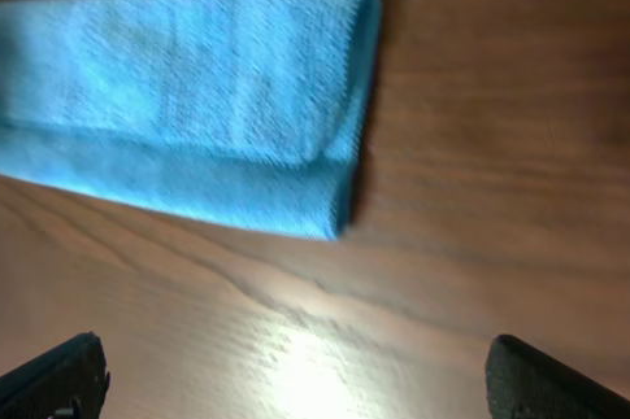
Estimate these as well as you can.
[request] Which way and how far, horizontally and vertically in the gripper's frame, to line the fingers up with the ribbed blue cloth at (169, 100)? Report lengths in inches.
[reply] left by 2.4 inches, up by 1.4 inches
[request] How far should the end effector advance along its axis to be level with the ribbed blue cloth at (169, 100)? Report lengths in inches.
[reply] 5.6 inches
